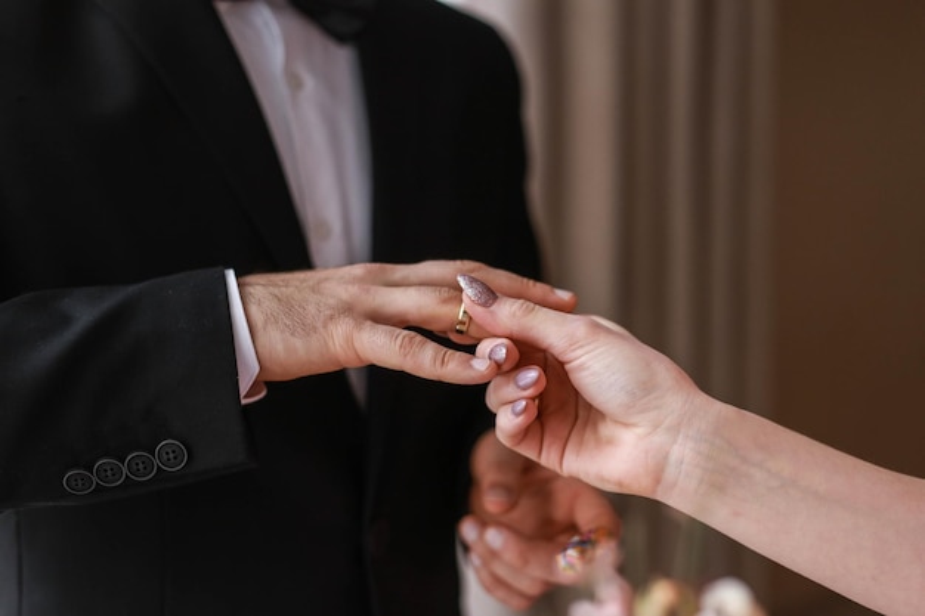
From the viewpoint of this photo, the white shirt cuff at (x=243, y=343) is 859 millimetres away.
